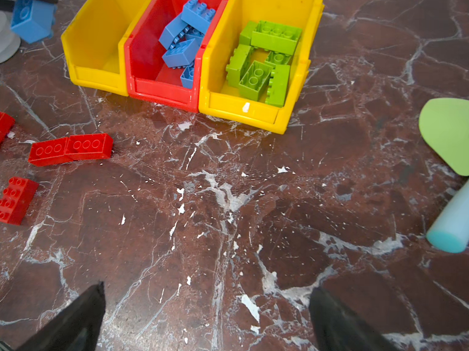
**The studs-up red brick located at (46, 154), left or right of the fingertips, and how much? In meters, please.**
Left by 0.242 meters

**the move, not forward, that aims the claw at the green lego located at (274, 37)? In meters, please.**
Right by 0.103 meters, then up by 0.119 meters

**Report the distance the studs-up red brick located at (46, 154) lies ahead of the fingertips along the gripper's heading. In meters, please.**
0.247 meters

**Compute the depth of the green lego located at (274, 37) in camera coordinates. In meters, please.**
0.291 meters

